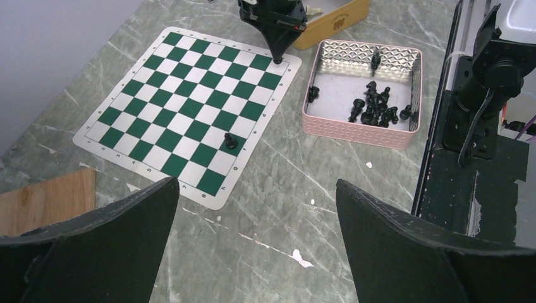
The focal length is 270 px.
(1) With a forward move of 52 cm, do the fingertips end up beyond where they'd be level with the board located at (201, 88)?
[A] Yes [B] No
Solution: A
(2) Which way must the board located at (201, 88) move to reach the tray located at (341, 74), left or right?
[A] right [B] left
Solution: A
